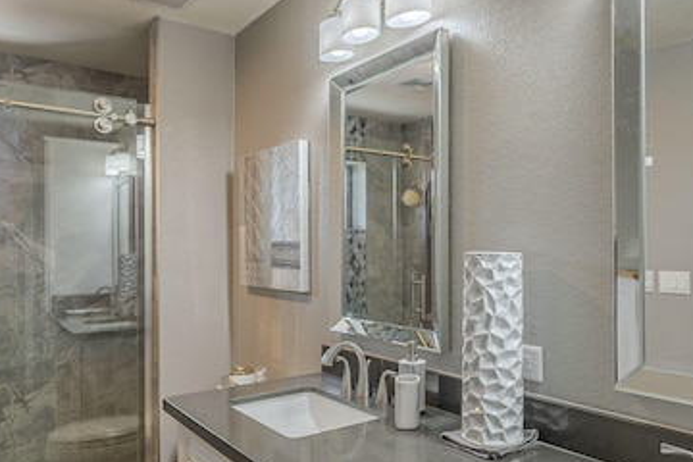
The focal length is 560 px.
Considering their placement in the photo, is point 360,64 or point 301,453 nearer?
point 301,453

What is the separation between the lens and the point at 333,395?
1.86 m

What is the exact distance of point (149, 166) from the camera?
9.45ft

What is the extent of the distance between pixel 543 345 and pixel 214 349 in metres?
2.00

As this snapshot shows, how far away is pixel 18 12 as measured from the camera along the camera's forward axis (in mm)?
2833

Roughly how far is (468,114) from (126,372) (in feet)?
7.01

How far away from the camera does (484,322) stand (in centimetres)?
125

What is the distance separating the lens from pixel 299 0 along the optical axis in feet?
8.02

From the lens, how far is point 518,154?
141cm

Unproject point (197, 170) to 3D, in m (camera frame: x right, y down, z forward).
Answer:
(-0.73, -0.30, 2.96)

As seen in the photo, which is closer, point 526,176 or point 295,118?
point 526,176

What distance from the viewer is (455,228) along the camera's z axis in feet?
5.31

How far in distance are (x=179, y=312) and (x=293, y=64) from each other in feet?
4.30

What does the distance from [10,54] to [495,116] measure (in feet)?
10.1

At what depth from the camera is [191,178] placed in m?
2.94

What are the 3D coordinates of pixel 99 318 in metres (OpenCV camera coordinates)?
(-1.15, 0.42, 2.81)

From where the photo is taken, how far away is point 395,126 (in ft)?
6.08

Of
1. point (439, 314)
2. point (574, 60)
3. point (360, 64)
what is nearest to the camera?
point (574, 60)

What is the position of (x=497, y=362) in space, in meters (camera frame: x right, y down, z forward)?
(0.35, 0.30, 1.24)

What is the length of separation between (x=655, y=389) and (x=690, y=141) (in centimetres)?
51

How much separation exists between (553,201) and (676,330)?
41cm

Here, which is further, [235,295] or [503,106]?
[235,295]

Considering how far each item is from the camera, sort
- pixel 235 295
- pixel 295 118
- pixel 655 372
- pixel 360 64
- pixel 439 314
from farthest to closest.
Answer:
1. pixel 235 295
2. pixel 295 118
3. pixel 360 64
4. pixel 439 314
5. pixel 655 372
